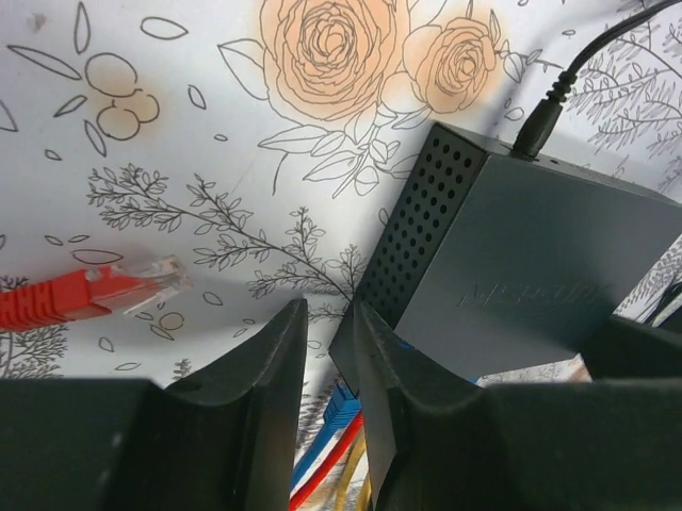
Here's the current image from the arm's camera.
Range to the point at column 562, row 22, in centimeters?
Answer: Roughly 13 centimeters from the viewpoint.
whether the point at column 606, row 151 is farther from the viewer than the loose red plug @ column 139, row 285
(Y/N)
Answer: Y.
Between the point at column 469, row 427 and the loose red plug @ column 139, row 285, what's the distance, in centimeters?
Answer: My estimate is 9 centimeters.
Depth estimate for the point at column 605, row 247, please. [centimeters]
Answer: The point at column 605, row 247 sits about 18 centimeters away.
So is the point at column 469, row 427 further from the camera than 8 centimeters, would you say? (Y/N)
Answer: N.
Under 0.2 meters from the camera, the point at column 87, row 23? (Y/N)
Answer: Y.
